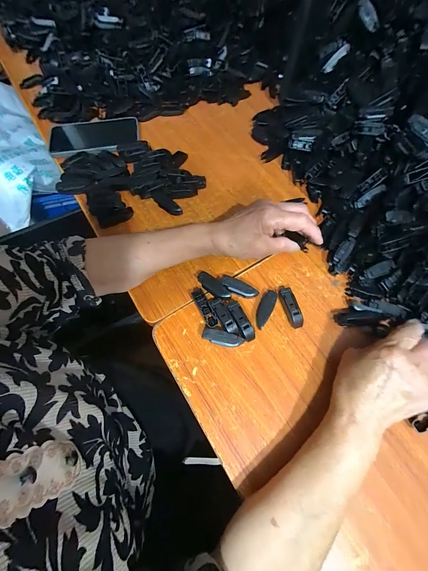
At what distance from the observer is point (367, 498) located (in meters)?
0.276

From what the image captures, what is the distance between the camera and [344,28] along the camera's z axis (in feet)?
1.374

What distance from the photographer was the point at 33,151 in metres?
0.757

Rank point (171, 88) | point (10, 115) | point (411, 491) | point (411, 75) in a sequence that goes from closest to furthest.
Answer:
point (411, 491) < point (411, 75) < point (171, 88) < point (10, 115)

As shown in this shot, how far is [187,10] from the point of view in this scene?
18.81 inches

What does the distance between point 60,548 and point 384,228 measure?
46.5 centimetres

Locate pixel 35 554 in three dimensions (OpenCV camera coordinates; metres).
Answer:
(-0.113, 0.170, 0.157)

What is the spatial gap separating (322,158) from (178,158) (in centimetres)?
24.1

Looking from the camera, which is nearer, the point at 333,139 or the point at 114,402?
the point at 114,402

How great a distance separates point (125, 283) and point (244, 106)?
1.488ft

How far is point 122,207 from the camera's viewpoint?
402 mm

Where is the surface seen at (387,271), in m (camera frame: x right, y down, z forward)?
(0.240, -0.020, 0.344)

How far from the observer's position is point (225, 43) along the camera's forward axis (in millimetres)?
521

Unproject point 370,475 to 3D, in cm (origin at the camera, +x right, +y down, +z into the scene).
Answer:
(17.8, 21.7, 28.5)

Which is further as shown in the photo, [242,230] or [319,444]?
[242,230]

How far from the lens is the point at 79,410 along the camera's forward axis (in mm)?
247

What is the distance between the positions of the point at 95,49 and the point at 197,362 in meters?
0.648

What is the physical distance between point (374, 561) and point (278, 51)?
2.693 feet

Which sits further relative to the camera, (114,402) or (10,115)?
(10,115)

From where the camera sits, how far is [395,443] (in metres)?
0.297

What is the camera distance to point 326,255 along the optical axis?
382mm

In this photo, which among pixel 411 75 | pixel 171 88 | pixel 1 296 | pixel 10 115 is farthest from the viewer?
pixel 10 115

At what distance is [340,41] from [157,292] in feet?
1.737
